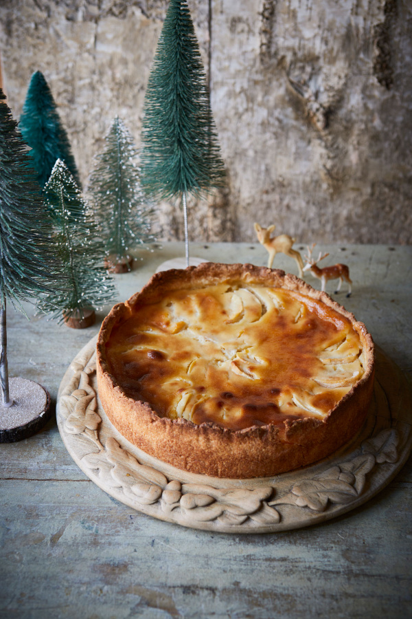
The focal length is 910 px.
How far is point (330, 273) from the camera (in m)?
0.97
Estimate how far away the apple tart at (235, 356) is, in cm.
79.4
